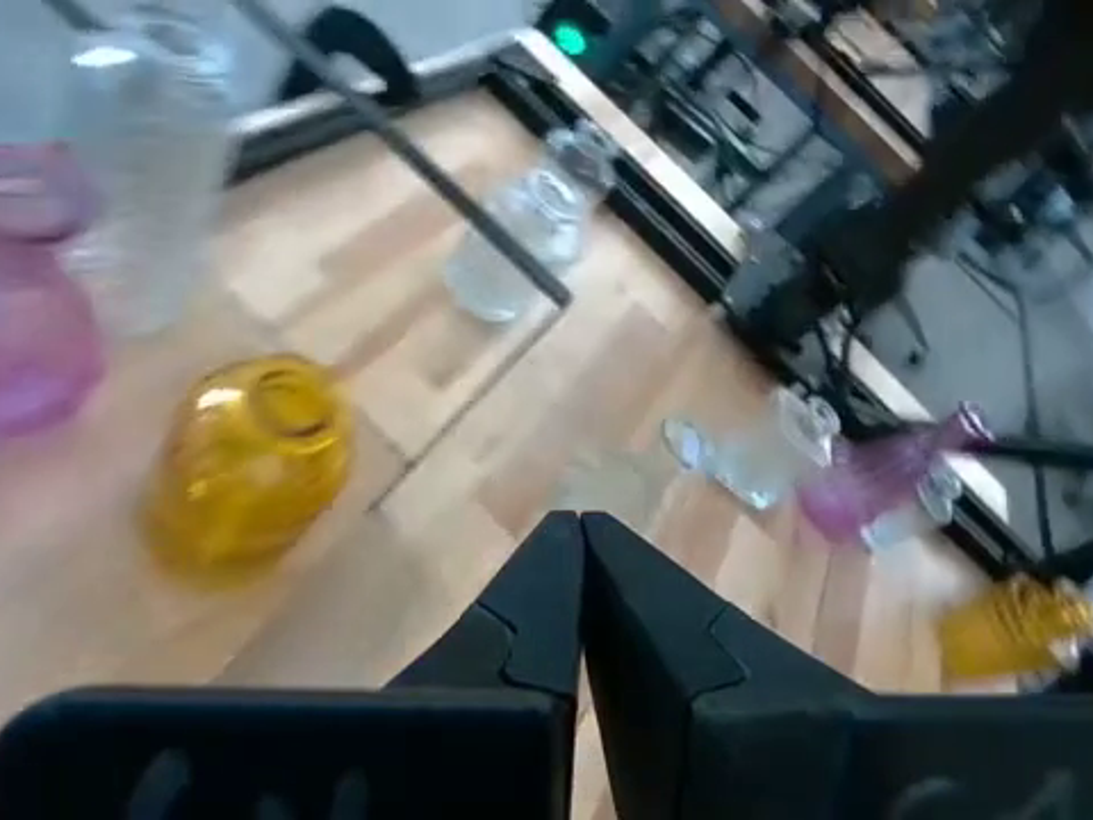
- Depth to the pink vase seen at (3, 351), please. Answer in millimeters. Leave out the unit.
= 231
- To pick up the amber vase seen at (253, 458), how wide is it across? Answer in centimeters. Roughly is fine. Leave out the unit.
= 6
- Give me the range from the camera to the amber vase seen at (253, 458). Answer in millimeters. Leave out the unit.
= 236
